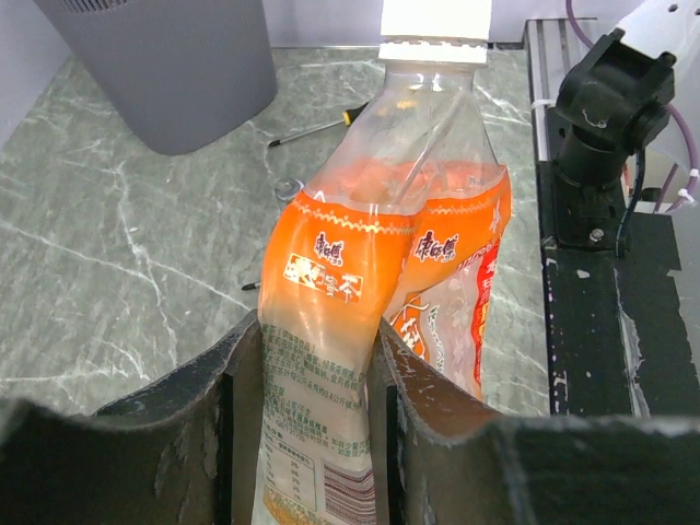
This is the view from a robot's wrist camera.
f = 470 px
From the camera, how far is pixel column 26, row 237? Roughly is fine. Reply in plain English. About 0.55 meters from the camera.
Estimate the distance from the camera to pixel column 404, row 302. Roughly is fine. Reply in plain English. 0.15 meters.
Along the viewing direction, how far away is pixel column 431, row 258? Roughly is fine. Reply in plain English. Depth: 0.15 meters.
camera to pixel column 121, row 43 distance pls
Roughly is fine. Reply in plain English. The camera is 0.46 meters from pixel column 121, row 43.
Estimate how far from the lens pixel column 292, row 374 is. Roughly is fine. Reply in plain English. I'd say 0.13 meters.
